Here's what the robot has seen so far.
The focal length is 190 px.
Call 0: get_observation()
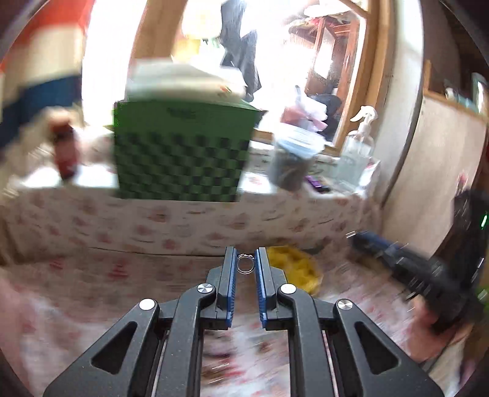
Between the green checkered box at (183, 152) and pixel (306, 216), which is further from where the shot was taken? pixel (306, 216)
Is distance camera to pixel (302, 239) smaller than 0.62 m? yes
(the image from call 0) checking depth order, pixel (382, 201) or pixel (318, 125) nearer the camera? pixel (382, 201)
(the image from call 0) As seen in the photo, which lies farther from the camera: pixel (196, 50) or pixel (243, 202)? pixel (196, 50)
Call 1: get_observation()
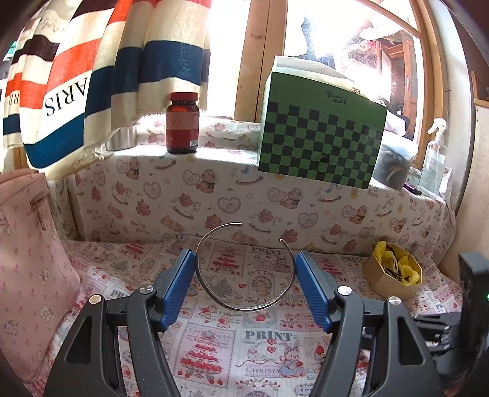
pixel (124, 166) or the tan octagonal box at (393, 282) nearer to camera the tan octagonal box at (393, 282)
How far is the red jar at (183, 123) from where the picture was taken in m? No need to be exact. approx. 0.26 m
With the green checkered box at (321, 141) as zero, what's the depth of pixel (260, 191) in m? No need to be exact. approx. 0.06 m
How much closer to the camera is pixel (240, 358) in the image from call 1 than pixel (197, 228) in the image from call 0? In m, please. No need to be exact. 0.17 m
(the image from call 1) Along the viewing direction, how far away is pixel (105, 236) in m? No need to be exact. approx. 0.33 m
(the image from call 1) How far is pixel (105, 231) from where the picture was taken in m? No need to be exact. approx. 0.32 m
